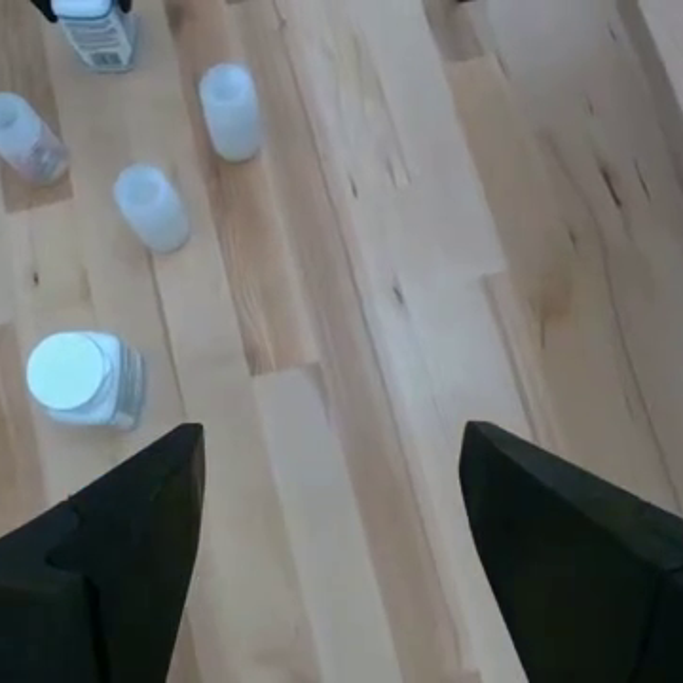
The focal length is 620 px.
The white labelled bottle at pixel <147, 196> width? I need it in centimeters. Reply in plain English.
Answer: Probably around 3.2 centimeters.
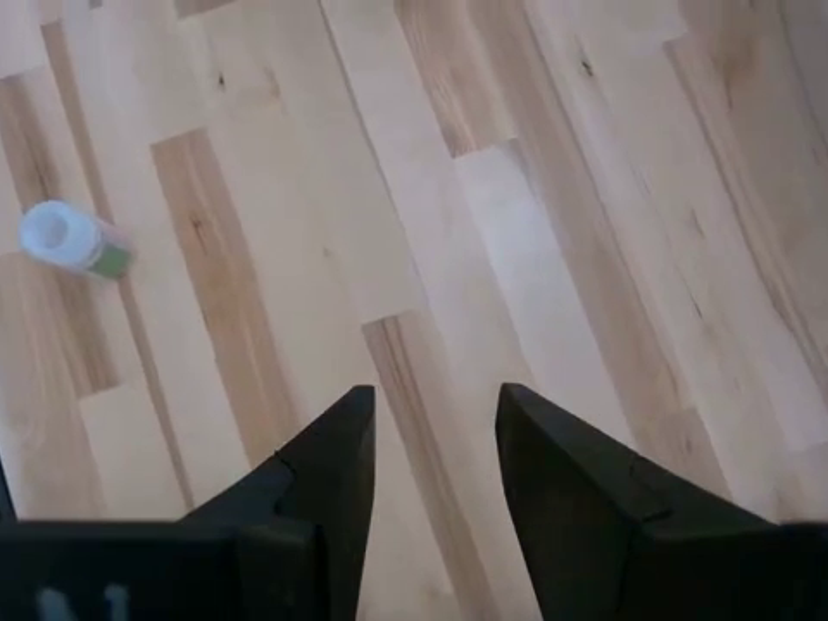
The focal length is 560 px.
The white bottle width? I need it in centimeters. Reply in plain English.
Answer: Probably around 3.0 centimeters.
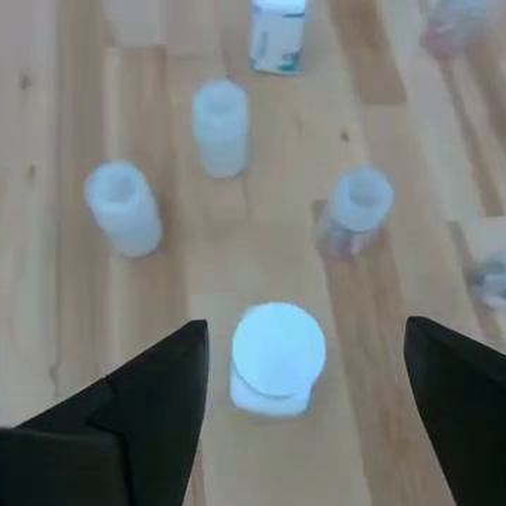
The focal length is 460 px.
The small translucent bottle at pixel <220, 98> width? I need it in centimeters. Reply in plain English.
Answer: Probably around 3.2 centimeters.
